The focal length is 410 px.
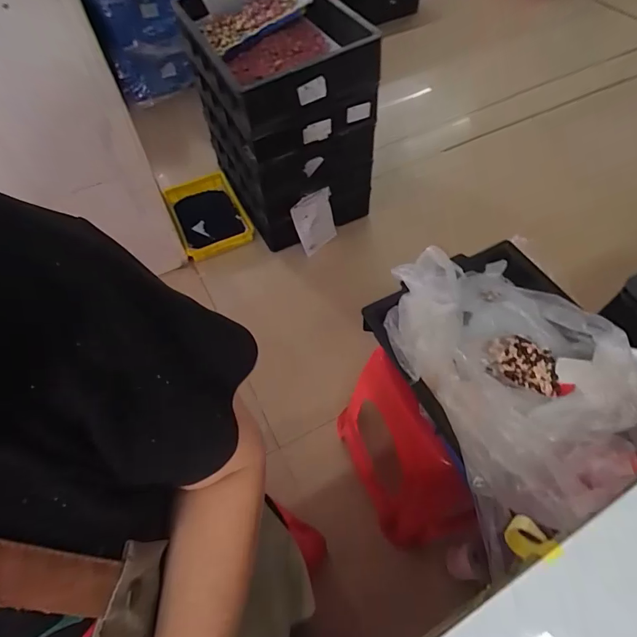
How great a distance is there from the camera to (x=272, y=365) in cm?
115.8

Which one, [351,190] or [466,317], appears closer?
[466,317]

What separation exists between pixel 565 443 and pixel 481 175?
1.194 m

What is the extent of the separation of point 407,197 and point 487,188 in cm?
27.2

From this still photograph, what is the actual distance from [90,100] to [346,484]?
108.4 cm

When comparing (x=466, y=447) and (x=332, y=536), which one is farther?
(x=332, y=536)

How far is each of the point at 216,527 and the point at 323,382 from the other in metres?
0.844

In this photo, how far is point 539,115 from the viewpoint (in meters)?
1.782

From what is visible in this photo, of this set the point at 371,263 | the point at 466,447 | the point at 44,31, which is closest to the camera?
the point at 466,447

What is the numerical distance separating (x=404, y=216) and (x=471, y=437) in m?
1.157

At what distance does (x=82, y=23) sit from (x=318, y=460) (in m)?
1.115

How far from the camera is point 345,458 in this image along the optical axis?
1043 mm

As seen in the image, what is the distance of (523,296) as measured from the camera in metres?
0.607

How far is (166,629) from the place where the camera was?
24.1cm

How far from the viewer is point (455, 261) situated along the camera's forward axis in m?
0.637

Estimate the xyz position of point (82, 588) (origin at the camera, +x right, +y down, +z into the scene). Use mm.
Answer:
(-114, 130, 197)

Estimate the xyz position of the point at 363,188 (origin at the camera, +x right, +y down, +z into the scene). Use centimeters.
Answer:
(14.8, -43.3, 136.2)

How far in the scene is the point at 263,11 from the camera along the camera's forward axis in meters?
1.246

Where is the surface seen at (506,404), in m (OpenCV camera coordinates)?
(0.228, 0.104, 0.496)

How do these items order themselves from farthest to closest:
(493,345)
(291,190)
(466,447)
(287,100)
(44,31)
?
(291,190)
(287,100)
(44,31)
(493,345)
(466,447)

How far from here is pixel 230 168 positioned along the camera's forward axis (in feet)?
5.153

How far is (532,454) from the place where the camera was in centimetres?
43.5

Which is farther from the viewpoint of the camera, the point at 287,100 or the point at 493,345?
the point at 287,100
